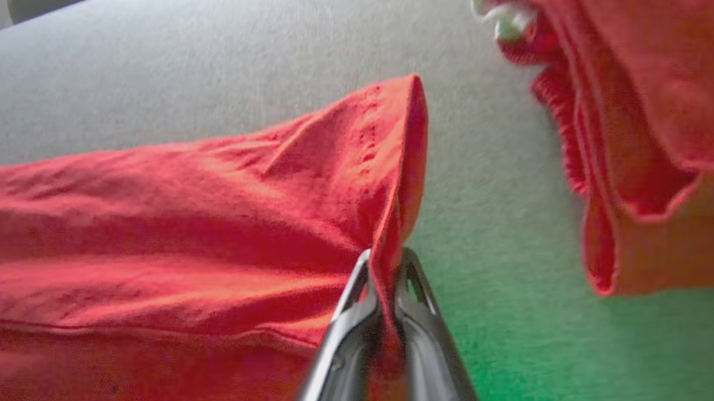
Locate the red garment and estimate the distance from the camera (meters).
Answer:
(181, 215), 0.131 meters

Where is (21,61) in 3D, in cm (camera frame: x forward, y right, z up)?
(28.5, -27.2, 11.3)

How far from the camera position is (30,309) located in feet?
0.420

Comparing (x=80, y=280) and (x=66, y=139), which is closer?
(x=80, y=280)

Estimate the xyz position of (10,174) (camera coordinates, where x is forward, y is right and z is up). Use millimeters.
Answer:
(162, -159, 12)

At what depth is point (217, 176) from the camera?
0.132 meters

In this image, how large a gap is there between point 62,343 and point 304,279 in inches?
3.64

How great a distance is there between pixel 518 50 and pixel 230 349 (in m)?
0.158

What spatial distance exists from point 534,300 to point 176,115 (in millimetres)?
197

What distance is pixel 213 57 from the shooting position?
214 mm

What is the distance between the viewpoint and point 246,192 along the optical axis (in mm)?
125

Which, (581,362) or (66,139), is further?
(66,139)

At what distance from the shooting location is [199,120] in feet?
0.622

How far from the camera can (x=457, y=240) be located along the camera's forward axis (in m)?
0.129

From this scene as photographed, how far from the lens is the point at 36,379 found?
126 millimetres

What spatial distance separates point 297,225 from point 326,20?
0.477 feet

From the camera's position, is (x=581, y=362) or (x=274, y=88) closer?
(x=581, y=362)

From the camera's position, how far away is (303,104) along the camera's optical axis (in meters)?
0.176
